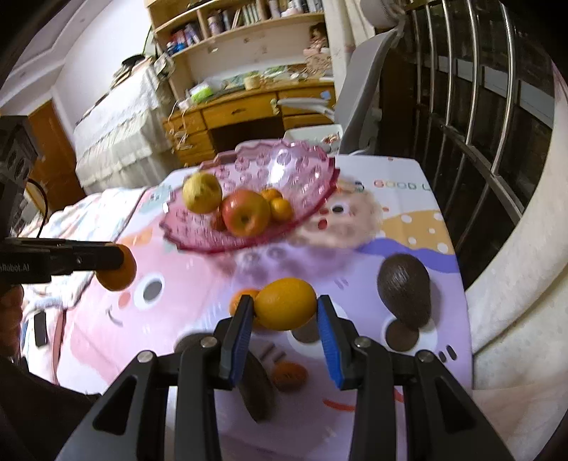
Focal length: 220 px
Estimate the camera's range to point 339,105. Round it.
71 cm
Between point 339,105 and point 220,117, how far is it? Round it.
76 cm
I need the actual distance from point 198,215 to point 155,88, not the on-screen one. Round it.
151 cm
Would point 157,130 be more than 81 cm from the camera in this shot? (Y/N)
Y
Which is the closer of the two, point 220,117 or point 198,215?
point 198,215
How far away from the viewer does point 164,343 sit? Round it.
23 cm
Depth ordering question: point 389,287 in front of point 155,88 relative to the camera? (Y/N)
Y
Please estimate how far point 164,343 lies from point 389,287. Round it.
28 cm
